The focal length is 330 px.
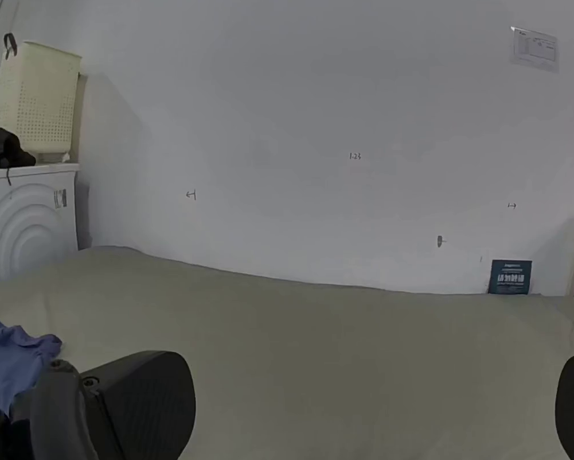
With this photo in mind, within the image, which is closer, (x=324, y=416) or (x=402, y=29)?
(x=324, y=416)

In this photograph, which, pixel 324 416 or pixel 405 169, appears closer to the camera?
pixel 324 416

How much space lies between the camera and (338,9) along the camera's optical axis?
3.374ft

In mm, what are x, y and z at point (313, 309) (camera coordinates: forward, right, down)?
(954, 71, 236)

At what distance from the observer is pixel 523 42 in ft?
2.82

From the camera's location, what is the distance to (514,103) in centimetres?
92.6

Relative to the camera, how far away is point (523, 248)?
3.339 ft

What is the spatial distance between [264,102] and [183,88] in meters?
0.37

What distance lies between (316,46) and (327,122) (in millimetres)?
297

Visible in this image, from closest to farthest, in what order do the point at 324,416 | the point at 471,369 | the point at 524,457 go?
1. the point at 524,457
2. the point at 324,416
3. the point at 471,369

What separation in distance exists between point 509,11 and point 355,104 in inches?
29.19

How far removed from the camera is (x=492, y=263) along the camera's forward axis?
1062 mm

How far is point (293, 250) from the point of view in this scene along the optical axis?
1.24 metres

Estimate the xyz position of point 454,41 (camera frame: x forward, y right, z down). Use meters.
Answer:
(0.940, 0.579, -0.695)

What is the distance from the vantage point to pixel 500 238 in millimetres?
1037

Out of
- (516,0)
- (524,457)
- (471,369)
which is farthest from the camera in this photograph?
(516,0)

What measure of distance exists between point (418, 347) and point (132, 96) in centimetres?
147.0

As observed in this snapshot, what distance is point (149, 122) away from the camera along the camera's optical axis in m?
1.31

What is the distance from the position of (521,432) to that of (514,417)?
0.04 meters

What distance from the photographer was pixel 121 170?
1.39 meters

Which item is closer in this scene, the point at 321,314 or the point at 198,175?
the point at 321,314

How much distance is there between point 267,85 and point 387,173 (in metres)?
0.56

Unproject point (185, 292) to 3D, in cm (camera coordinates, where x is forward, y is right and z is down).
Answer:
(102.6, -33.0, 19.9)
